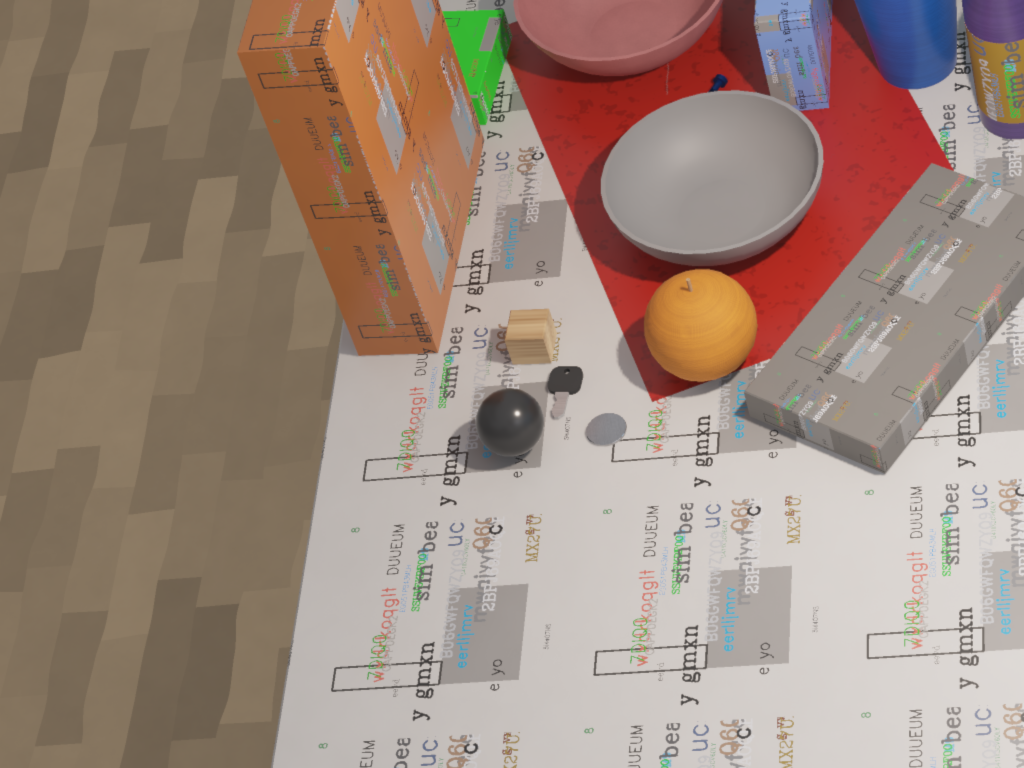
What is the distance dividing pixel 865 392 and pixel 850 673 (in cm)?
19.0

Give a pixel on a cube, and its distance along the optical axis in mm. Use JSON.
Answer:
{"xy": [530, 336], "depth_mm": 1956}

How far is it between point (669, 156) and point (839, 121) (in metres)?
0.116

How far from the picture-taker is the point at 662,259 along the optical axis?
1974 millimetres

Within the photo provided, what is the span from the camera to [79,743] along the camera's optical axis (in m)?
3.003

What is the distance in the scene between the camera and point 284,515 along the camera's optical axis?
10.284 feet

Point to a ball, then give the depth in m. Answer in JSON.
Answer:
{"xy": [509, 422], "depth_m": 1.897}

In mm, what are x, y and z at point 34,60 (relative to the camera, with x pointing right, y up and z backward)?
(-573, 388, -3696)

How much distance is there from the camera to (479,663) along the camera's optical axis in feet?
6.000

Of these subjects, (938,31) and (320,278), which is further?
(320,278)

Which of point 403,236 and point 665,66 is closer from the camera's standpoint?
point 403,236

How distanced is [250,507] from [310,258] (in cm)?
34.4

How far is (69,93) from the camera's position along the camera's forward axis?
364.2cm

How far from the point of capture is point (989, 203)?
194.2 centimetres

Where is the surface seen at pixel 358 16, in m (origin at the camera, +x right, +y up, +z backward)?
(-0.093, 0.222, -1.861)

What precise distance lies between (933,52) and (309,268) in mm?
1421

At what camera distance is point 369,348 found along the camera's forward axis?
200.7cm

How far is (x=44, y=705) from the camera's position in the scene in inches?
119.84

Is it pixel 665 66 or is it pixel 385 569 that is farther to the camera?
pixel 665 66
